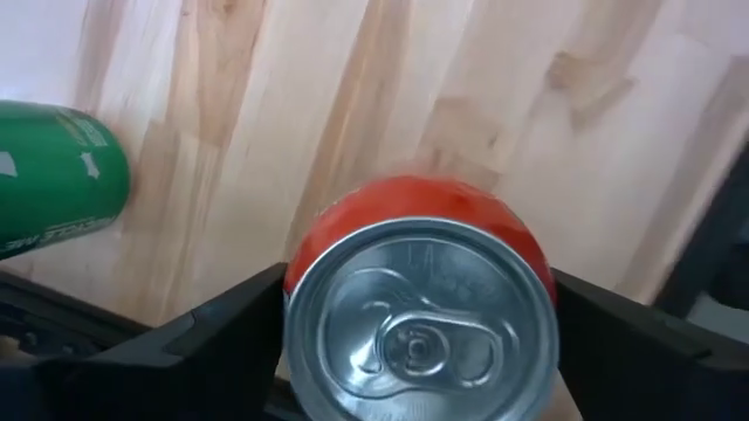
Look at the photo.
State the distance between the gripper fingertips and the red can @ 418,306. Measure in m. 0.032 m from the fingertips.
